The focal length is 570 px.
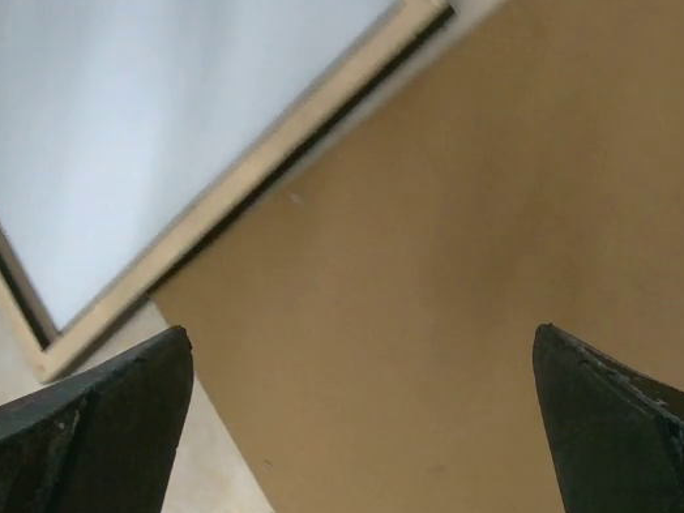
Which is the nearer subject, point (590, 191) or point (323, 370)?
point (590, 191)

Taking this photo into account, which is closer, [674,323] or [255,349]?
[674,323]

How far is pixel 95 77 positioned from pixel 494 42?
0.824ft

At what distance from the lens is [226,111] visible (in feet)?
1.077

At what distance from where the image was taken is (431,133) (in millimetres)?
279

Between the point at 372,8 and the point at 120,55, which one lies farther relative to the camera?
the point at 120,55

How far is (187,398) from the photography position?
0.145m

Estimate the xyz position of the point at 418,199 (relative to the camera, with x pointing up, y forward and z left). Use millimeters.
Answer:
(29, 283, -39)

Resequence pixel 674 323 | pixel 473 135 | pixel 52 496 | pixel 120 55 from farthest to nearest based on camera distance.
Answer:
pixel 120 55 → pixel 473 135 → pixel 674 323 → pixel 52 496

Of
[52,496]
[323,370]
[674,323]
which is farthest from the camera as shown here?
[323,370]

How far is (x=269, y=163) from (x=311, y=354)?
106 mm

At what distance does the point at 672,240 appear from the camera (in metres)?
0.235

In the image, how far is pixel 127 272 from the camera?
0.361 m

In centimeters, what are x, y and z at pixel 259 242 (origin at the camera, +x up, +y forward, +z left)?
(0.8, 32.3, 4.6)

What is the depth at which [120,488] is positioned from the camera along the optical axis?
0.349 ft

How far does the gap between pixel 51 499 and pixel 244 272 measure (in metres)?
0.245

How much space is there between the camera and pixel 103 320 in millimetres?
360

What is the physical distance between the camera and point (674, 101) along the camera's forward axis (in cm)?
23.3

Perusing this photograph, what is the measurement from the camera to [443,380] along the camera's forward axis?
28.0cm

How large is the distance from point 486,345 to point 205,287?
6.58 inches

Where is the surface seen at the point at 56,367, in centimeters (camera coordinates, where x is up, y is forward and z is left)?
(-7.2, 37.4, 18.4)

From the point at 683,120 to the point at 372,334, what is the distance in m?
0.176

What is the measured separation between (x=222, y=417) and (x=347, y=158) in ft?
0.553
